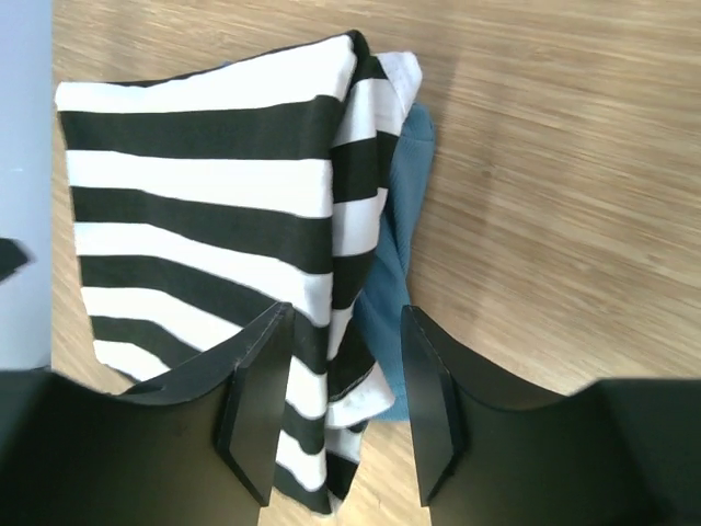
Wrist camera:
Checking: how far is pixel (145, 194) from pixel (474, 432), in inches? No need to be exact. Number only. 8
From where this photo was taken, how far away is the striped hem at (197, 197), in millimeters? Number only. 197
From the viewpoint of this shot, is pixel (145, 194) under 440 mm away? Yes.
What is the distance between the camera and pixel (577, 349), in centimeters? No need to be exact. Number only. 16
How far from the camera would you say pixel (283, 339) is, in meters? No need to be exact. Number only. 0.13
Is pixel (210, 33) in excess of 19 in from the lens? No.
